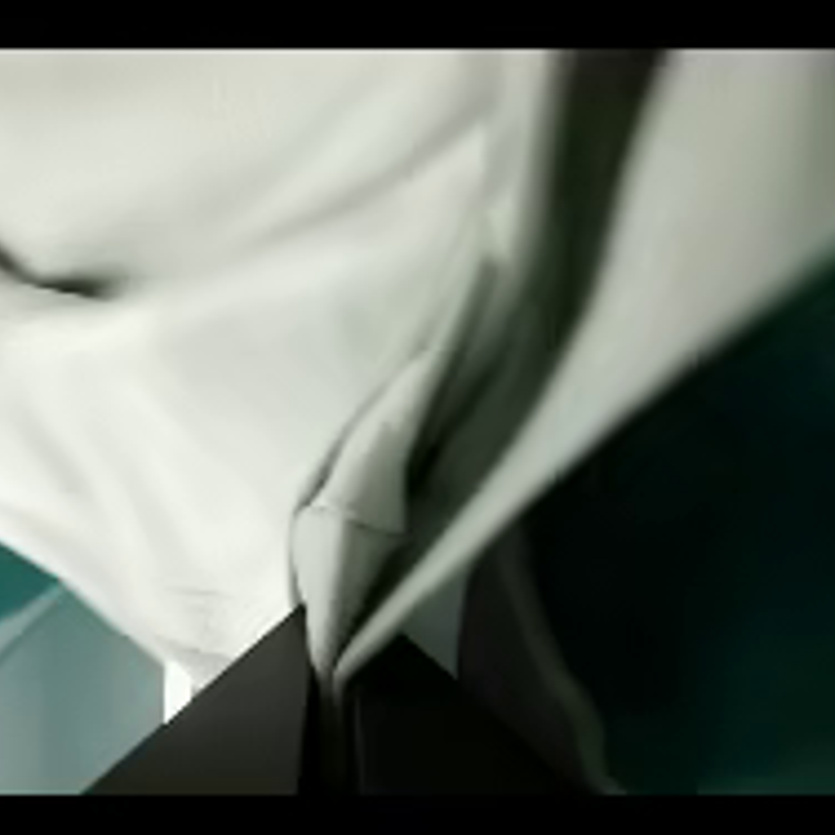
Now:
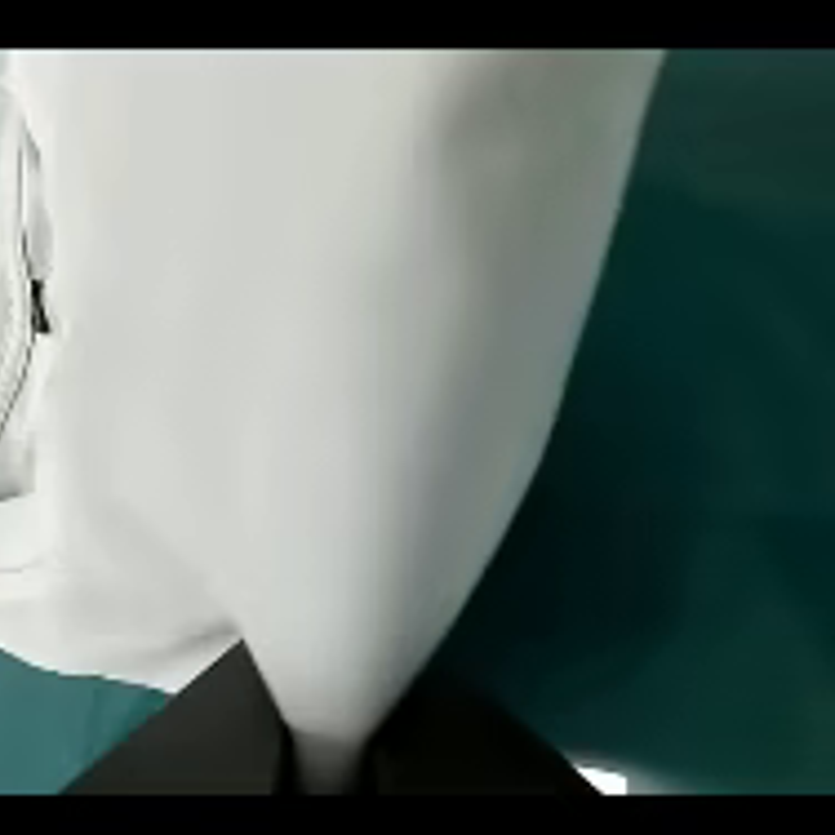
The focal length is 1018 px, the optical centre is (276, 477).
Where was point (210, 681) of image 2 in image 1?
on the gripper
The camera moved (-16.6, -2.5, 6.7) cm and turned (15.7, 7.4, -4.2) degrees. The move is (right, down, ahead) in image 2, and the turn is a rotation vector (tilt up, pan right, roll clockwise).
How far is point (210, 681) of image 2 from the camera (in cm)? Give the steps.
In image 1: it moves with the camera, so can't triangulate
Depth by eye ≈ 13.3 cm
